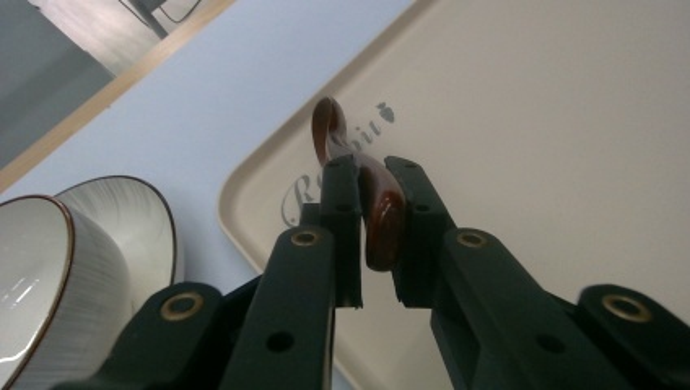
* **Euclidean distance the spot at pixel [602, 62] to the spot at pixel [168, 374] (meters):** 0.25
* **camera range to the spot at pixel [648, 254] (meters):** 0.14
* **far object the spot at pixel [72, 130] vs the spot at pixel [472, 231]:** spot at pixel [72, 130]
